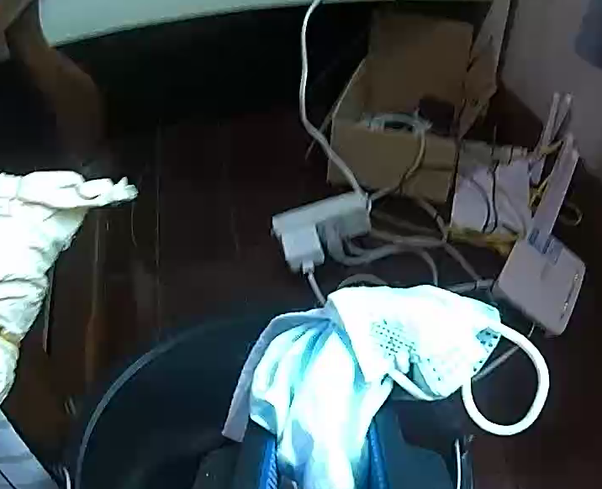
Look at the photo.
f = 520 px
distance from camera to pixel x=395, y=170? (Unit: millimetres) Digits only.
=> 768
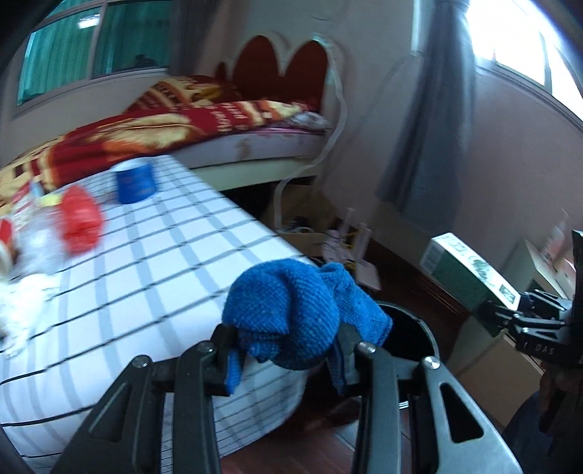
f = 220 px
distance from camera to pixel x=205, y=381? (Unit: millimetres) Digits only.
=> 62
